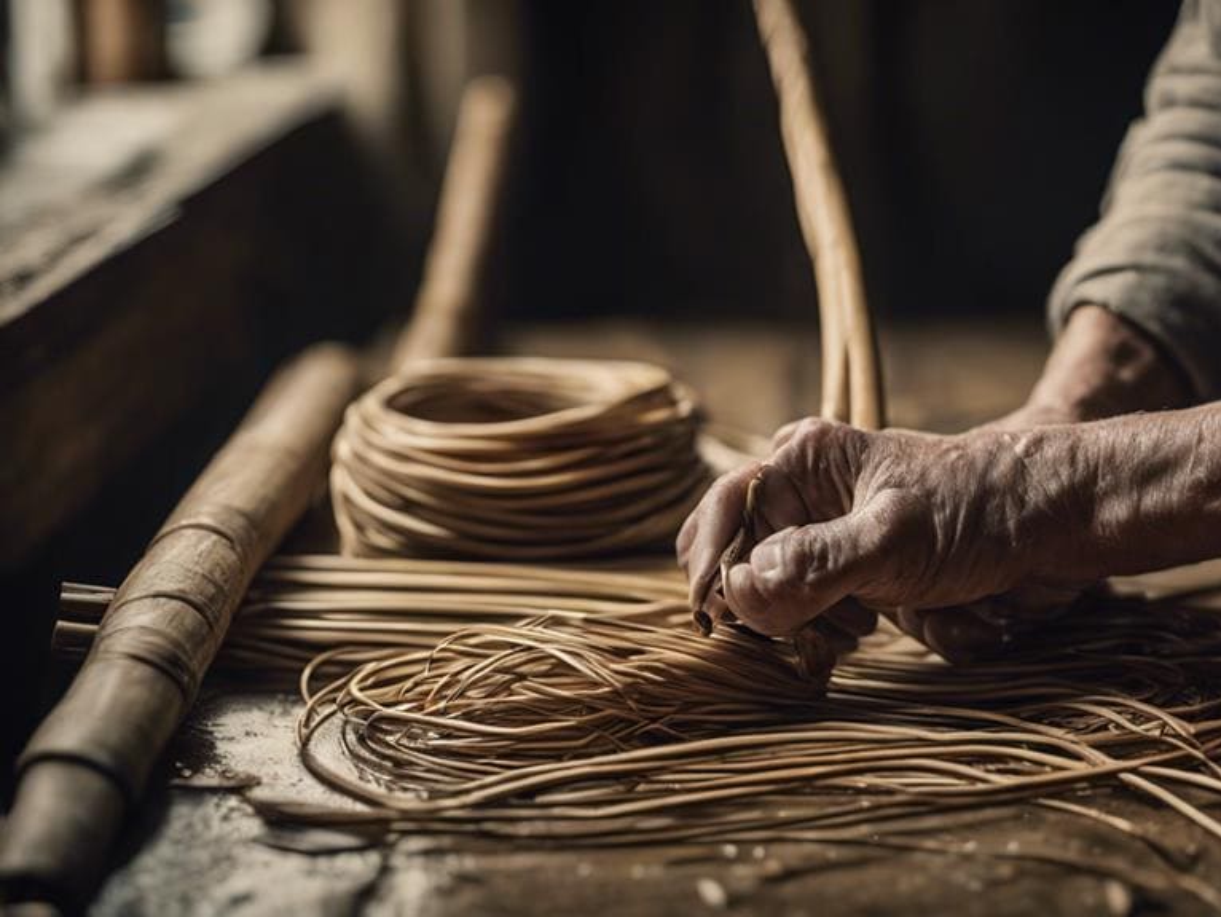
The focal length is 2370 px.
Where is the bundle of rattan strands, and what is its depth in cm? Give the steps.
Pixel: (515, 461)
Endpoints: (332, 471), (695, 447)
Span in pixels = √((695 - 332)² + (471 - 447)²) = 364 px
Physical span ≈ 11.3 cm
Distance from the camera = focal length · physical span / span in pixels = 2370 · 11.3 / 364 = 73.6 cm
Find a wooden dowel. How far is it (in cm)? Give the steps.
Pixel: (461, 225)
Endpoints: (432, 356), (496, 77)
Span in pixels = √((496 - 432)² + (356 - 77)²) = 286 px
Physical span ≈ 13.8 cm
Distance from the camera = focal length · physical span / span in pixels = 2370 · 13.8 / 286 = 114.4 cm
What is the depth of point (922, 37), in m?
1.258
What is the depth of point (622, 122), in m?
1.294
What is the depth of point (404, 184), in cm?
129.6
